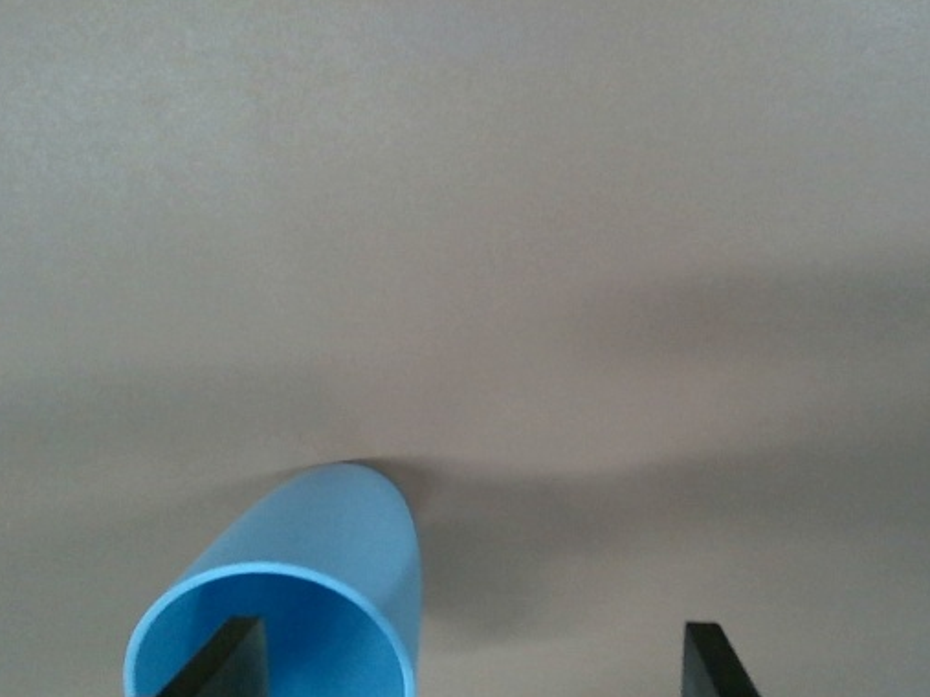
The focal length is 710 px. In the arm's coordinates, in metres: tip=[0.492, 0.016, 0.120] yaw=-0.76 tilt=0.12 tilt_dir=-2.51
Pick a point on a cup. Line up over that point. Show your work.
Cup: at (321, 560)
Going straight down, the gripper lands at: (504, 451)
Error right in the image ≈ -0.047 m
Error up in the image ≈ 0.002 m
Image right, in the arm's axes = (cos(yaw), sin(yaw)) = (cos(-0.76), sin(-0.76)) = (0.725, -0.689)
Image up, in the arm's axes = (-sin(yaw), cos(yaw)) = (0.689, 0.725)
Move = error right × image right + error up × image up = -0.047 × (0.725, -0.689) + 0.002 × (0.689, 0.725) = (-0.033, 0.034) m
Target = tip + move = (0.492, 0.016) + (-0.033, 0.034) = (0.459, 0.050) m
Length of the move = √((-0.033)² + 0.034²) = 0.047 m
Lined up before moving (within 0.02 m)? 0.047 ≥ 0.02, so no
